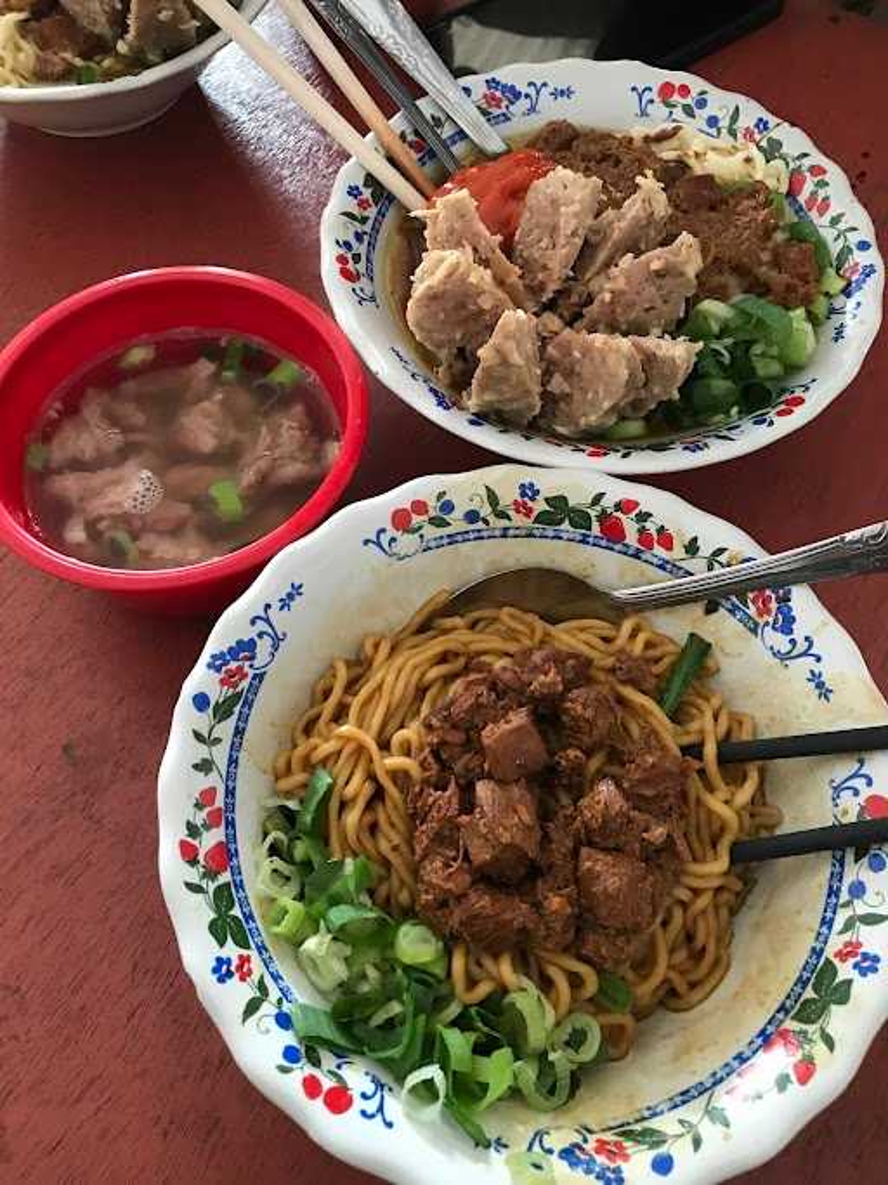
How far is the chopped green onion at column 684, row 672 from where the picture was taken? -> 19.9 inches
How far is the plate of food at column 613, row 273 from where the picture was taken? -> 22.3 inches
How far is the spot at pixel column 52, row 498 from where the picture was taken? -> 21.5 inches
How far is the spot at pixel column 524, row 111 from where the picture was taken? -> 25.2 inches
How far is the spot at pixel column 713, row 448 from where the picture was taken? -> 21.4 inches
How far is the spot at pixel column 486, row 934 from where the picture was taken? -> 18.3 inches
